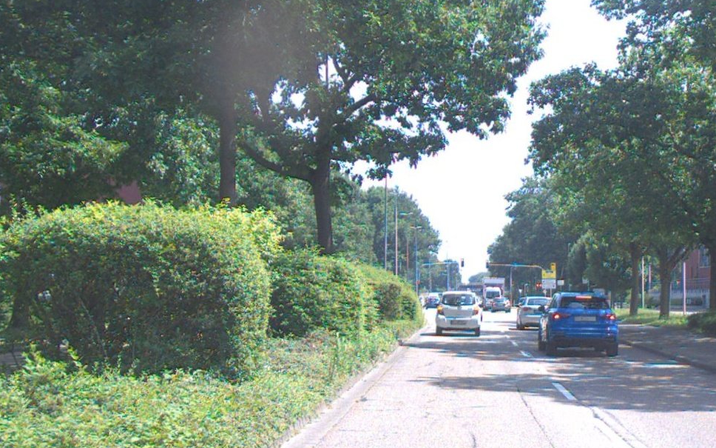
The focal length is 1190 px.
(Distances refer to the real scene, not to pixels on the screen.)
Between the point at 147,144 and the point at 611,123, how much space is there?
62.2 feet

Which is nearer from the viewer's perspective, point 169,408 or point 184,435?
point 184,435

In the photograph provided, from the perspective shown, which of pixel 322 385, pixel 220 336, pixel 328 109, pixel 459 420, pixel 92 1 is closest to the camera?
pixel 220 336

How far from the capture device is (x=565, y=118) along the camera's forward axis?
3388cm

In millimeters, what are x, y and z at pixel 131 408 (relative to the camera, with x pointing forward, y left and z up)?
(10103, 1884, -1467)

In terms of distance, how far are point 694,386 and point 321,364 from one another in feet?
21.8

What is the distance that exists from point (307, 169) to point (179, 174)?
17.5 meters

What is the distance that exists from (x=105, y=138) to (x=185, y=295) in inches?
1364

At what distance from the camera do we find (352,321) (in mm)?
27603

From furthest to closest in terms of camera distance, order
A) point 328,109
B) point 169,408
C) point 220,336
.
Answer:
point 328,109, point 220,336, point 169,408

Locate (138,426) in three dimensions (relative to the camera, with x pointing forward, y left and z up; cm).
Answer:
(868, 157, -138)

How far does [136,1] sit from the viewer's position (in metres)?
19.2

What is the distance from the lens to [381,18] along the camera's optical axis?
22547mm

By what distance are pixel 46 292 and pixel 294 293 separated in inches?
539

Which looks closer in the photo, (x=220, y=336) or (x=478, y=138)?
(x=220, y=336)

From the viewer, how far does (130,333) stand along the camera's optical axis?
13.9 m

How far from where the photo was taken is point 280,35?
1836 centimetres

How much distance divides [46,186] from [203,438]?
4155 centimetres

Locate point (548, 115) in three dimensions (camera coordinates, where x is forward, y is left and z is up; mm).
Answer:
(34833, -5563, 3048)

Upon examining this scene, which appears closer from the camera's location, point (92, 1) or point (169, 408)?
point (169, 408)

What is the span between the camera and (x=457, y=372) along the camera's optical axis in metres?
23.3

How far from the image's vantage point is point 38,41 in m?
23.9

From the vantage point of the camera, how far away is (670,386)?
65.8ft
